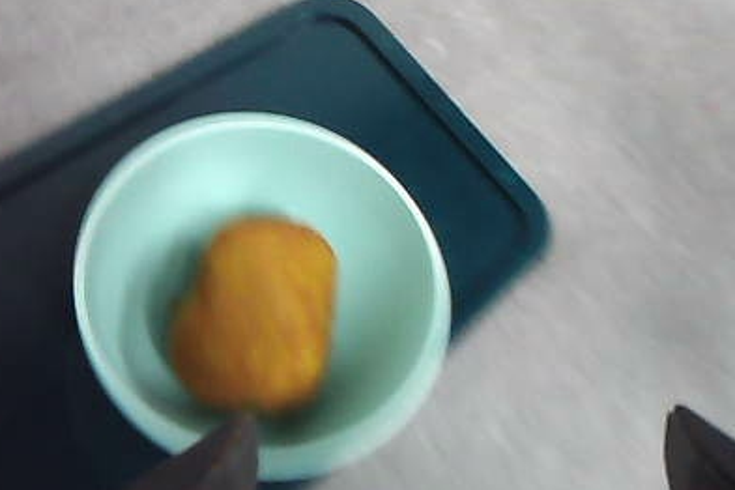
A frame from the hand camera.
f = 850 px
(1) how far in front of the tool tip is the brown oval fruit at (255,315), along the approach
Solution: About 15.6 centimetres
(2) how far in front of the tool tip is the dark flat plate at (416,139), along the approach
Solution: About 28.1 centimetres
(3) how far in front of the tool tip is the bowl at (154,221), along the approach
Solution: About 18.4 centimetres
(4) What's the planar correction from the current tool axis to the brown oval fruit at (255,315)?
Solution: Left by 7.3 centimetres, then down by 5.7 centimetres
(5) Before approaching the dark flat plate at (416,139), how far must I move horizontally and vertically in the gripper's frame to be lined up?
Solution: Left by 2.4 centimetres, then down by 2.7 centimetres
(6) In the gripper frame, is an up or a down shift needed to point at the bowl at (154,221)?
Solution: Down
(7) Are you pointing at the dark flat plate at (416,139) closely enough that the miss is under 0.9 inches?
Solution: No
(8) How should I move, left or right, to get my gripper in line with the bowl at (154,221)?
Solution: Left
